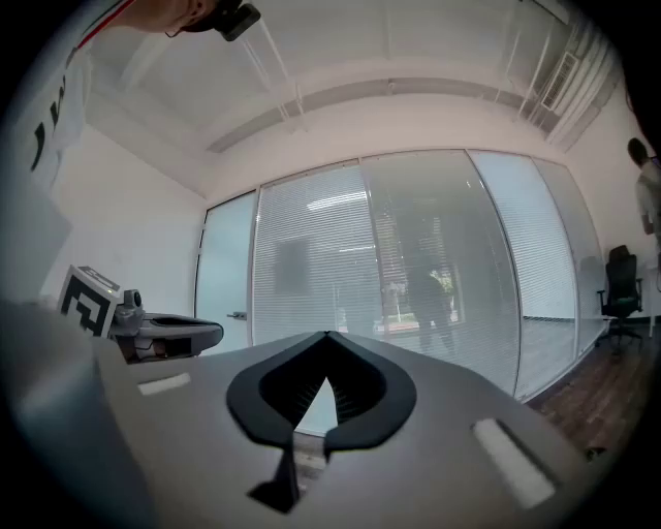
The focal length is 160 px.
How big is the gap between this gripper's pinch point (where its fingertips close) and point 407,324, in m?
0.877

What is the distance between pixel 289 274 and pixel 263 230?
451 millimetres

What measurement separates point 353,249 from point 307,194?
59.4cm

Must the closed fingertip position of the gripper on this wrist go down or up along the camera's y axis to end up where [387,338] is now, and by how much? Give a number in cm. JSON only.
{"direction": "down", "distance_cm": 38.7}

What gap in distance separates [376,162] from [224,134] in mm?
2132

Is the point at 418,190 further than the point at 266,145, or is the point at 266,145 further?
the point at 266,145

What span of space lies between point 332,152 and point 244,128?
1490 mm

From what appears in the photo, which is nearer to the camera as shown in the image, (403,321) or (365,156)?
(403,321)

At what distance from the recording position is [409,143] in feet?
3.351

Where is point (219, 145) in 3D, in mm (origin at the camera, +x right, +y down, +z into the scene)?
(-1632, -1714, 1672)

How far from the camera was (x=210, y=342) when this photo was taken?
13.9 centimetres

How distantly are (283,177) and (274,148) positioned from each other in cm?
53.8

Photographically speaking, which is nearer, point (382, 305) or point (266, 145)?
point (382, 305)

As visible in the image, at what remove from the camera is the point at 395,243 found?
0.914 m

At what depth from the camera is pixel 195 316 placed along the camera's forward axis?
1241 millimetres

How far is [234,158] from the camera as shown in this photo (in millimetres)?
1618

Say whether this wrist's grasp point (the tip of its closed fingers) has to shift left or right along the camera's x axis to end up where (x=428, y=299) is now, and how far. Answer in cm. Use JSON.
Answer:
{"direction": "right", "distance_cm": 56.3}

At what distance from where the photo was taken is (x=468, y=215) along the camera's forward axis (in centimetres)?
80.3

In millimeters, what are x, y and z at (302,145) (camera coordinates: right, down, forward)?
(-282, -1150, 1312)

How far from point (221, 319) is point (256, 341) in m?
0.424

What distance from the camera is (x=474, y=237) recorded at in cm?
76.9

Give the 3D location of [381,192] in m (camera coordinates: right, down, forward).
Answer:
(0.354, -0.482, 1.004)

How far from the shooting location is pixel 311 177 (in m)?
1.204

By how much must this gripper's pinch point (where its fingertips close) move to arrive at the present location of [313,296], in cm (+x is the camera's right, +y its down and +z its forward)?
(-10.5, 16.7, 87.9)

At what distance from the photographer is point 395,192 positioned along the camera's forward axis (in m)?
0.976
